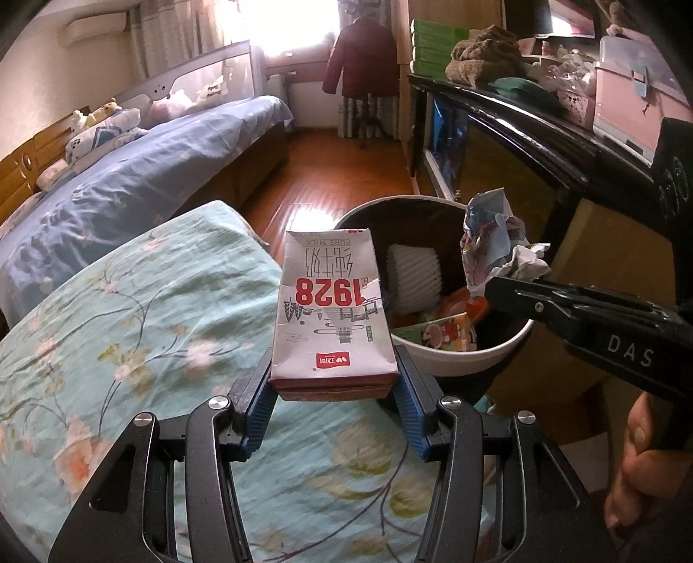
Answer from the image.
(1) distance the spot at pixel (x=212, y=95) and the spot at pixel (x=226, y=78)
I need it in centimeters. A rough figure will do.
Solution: 16
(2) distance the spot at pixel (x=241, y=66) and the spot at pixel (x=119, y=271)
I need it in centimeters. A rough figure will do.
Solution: 180
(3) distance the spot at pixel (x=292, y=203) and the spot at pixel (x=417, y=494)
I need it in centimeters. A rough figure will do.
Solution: 136
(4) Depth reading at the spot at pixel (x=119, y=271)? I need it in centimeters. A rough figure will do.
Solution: 28
